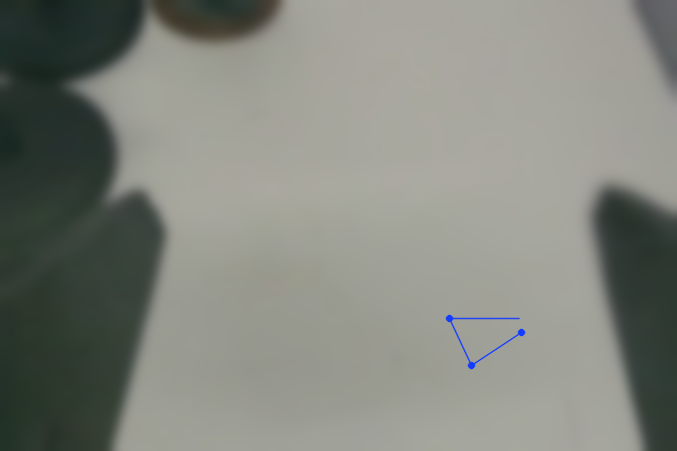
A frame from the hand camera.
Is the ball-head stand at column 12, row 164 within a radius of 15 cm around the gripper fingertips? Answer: No
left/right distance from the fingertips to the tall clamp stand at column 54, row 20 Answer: Left: 21.1 cm
